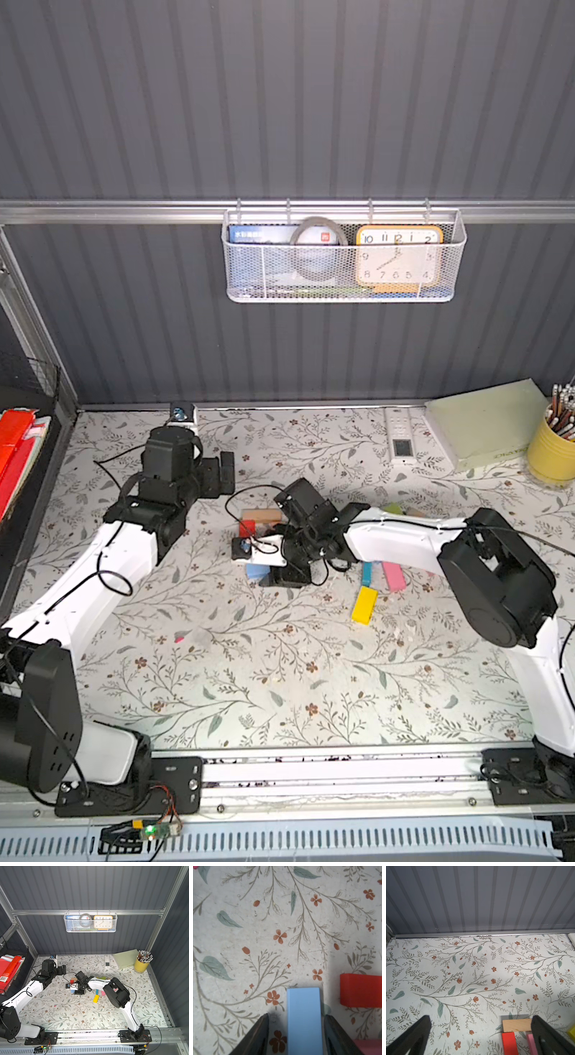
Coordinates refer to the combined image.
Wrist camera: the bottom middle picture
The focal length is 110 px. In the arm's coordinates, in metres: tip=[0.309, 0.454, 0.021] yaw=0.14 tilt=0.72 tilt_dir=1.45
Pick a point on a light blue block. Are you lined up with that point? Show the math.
Light blue block: pixel (304, 1032)
Going straight down, the gripper lands at: (298, 1021)
Offset right in the image ≈ 0.002 m
Offset up in the image ≈ -0.005 m
Image right, in the arm's axes = (cos(yaw), sin(yaw)) = (cos(0.14), sin(0.14)) = (0.990, 0.140)
Image up, in the arm's axes = (-sin(yaw), cos(yaw)) = (-0.140, 0.990)
Move = offset right × image right + offset up × image up = 0.002 × (0.990, 0.140) + (-0.005) × (-0.140, 0.990) = (0.003, -0.005) m
Target = tip + move = (0.309, 0.454) + (0.003, -0.005) = (0.312, 0.449) m
Length of the move = √(0.003² + (-0.005)²) = 0.006 m
Lined up (within 0.02 m)? 0.006 < 0.02, so yes
